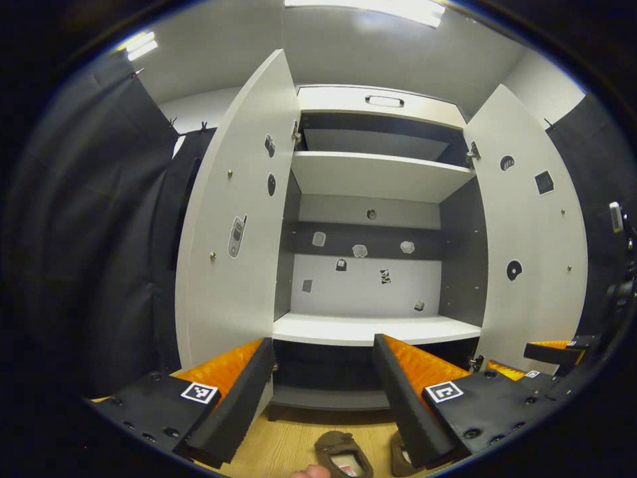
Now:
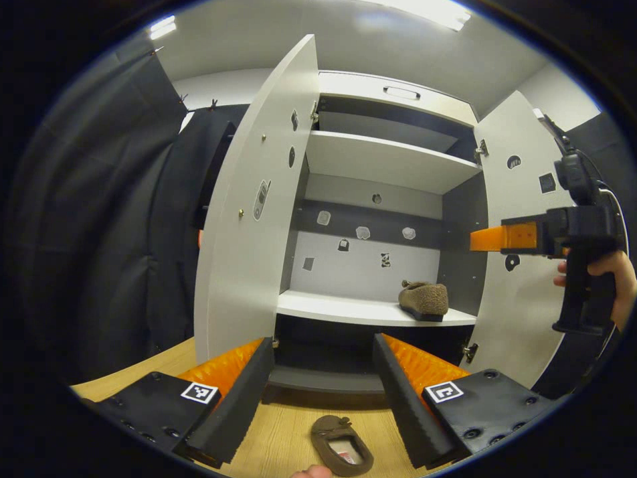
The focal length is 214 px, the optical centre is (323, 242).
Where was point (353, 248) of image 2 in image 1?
[351, 267]
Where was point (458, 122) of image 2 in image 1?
[446, 126]
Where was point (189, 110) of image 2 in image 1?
[179, 134]
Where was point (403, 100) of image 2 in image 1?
[387, 109]
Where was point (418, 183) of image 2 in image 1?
[412, 194]
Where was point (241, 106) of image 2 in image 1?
hidden
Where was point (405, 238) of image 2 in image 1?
[404, 252]
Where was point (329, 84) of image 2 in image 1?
[310, 100]
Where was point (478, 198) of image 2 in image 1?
[475, 204]
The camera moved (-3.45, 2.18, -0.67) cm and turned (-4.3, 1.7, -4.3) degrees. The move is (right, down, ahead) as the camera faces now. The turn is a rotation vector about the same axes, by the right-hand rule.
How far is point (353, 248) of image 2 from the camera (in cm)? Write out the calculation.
In image 1: (351, 267)
Lens distortion: small
Without the rotation = (351, 267) rotated by (4.3, -1.7, 4.3) degrees = (343, 253)
Shift in x = 343 - 353 = -10 px
Pixels from centre = 343 - 323 = 20 px
Depth = (focal length × move right - pixels from centre × move ahead) / shift = (214 × (-3.45) - 20 × (-0.67)) / (-10) = (-738.3 - (-13.4)) / (-10) = -724.9 / (-10) = 72.5 cm
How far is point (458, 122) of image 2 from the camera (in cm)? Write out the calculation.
In image 1: (446, 126)
Lens distortion: too large to triangulate
Depth by eye ≈ 45.5 cm
